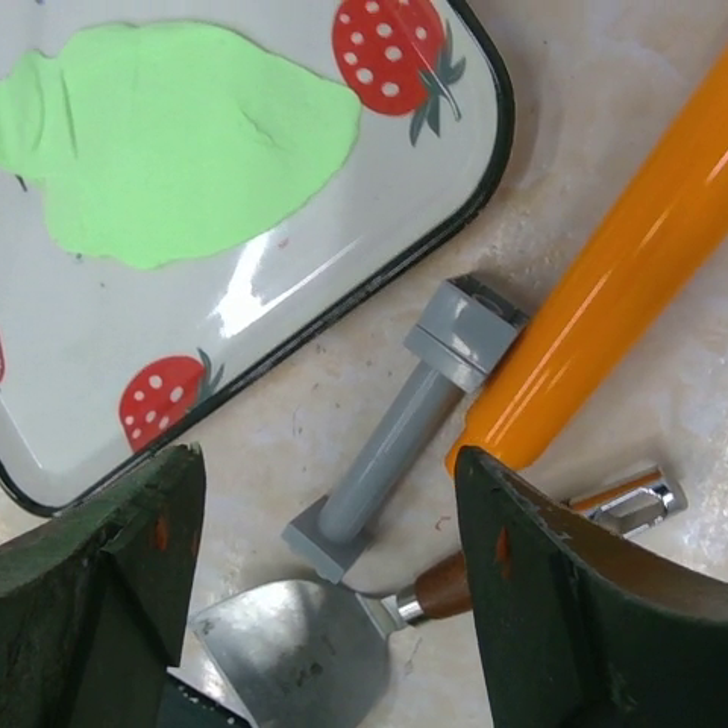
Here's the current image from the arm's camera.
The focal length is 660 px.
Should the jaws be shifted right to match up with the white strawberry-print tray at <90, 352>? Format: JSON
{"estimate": false}
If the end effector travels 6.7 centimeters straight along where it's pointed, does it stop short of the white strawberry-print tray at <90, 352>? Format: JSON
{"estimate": true}
